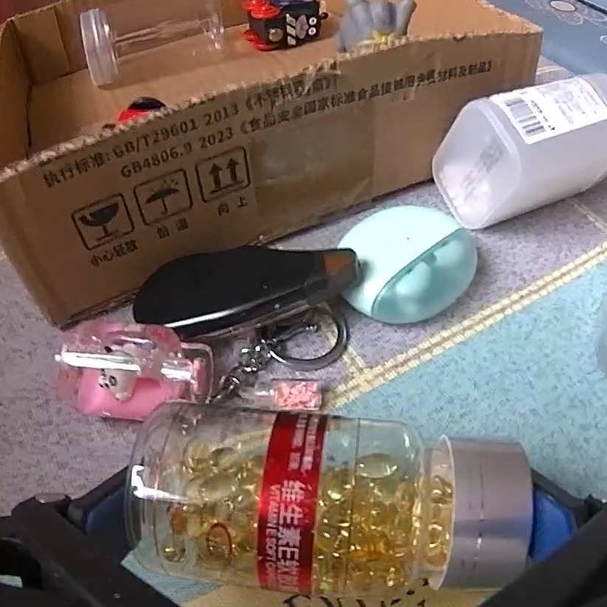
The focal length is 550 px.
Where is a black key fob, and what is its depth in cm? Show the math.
Location: (215, 293)
Edge pixels: (132, 307), (358, 269)
Span in pixels = √((358 − 132)² + (307 − 269)²) = 229 px
Actual span ≈ 8.6 cm
Depth = focal length × actual span / span in pixels = 550 × 8.6 / 229 = 20.7 cm
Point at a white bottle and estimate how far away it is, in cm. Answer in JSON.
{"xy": [523, 149], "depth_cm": 19.1}
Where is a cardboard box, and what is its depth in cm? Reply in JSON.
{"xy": [260, 146], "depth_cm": 19.6}
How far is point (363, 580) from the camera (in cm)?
11.1
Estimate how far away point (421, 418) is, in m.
0.18
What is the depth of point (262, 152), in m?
0.20
